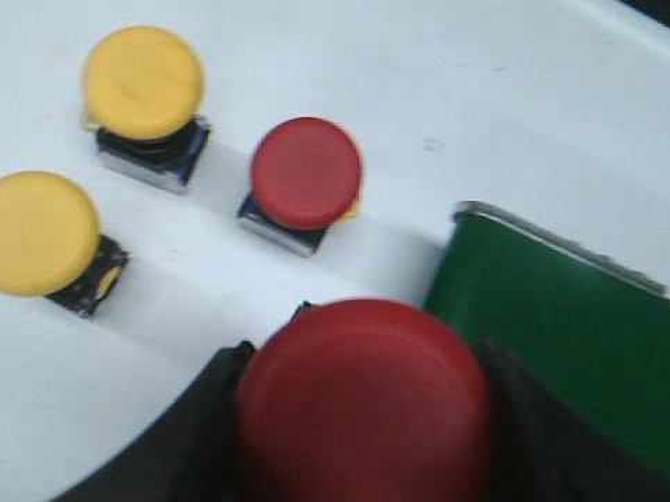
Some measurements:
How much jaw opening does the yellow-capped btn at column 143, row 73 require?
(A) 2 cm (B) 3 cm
B
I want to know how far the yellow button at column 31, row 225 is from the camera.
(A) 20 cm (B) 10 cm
A
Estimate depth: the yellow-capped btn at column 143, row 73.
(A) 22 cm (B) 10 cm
A
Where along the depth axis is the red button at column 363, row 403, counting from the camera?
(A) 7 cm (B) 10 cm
B
